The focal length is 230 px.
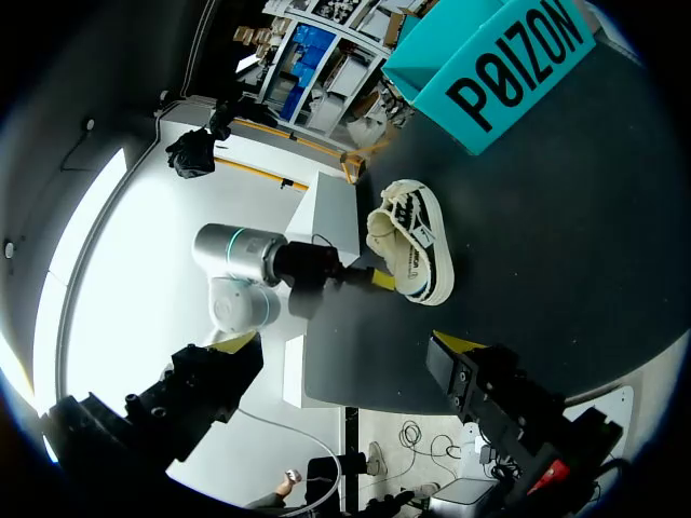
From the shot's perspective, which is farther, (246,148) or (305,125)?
(305,125)

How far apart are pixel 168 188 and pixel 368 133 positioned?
7.026 ft

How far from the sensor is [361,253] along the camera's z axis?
61.0 centimetres

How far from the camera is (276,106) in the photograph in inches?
85.74

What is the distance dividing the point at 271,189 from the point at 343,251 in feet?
5.736

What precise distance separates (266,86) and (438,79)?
2310 mm

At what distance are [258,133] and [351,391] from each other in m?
2.350

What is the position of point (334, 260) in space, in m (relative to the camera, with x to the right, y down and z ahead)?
(-0.019, 0.005, 0.342)

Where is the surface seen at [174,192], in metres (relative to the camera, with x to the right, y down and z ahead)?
(-1.552, -0.582, 1.550)

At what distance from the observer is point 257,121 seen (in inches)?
69.57

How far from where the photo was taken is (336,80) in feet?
5.358

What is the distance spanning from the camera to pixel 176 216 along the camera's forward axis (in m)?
1.501

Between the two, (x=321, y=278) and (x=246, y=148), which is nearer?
(x=321, y=278)

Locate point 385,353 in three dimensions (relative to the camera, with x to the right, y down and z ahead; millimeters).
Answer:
(75, 187, 410)

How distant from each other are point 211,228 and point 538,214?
1.772ft

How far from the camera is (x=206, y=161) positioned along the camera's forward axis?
4.036ft

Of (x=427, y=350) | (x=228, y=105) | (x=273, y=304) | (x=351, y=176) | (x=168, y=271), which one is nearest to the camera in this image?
(x=427, y=350)

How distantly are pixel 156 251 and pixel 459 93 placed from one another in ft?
6.504

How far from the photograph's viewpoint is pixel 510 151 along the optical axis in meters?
0.253

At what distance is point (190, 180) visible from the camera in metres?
1.670

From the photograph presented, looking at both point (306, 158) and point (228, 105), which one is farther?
point (306, 158)

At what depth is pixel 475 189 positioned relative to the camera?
0.312m

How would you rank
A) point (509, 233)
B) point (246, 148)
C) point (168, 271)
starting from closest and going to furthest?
point (509, 233) → point (168, 271) → point (246, 148)
